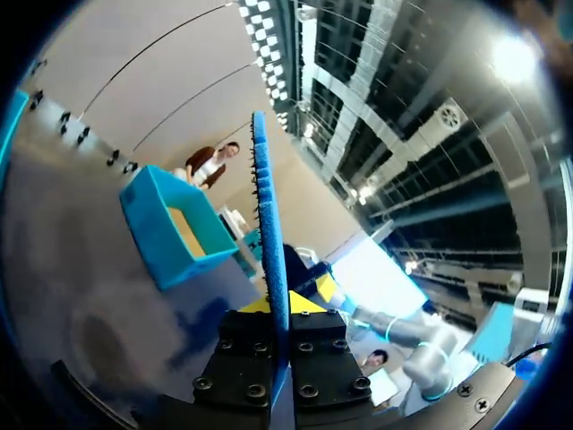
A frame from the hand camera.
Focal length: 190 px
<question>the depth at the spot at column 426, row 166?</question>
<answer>3507 mm</answer>
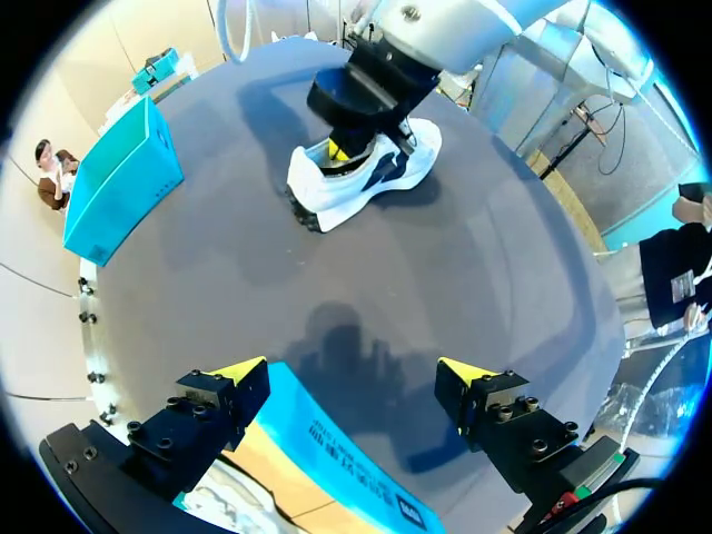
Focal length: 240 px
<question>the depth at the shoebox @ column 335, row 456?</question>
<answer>181 mm</answer>
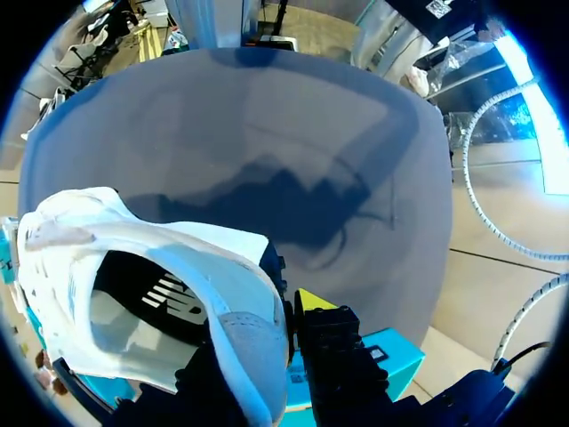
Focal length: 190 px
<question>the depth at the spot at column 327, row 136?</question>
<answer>311 mm</answer>
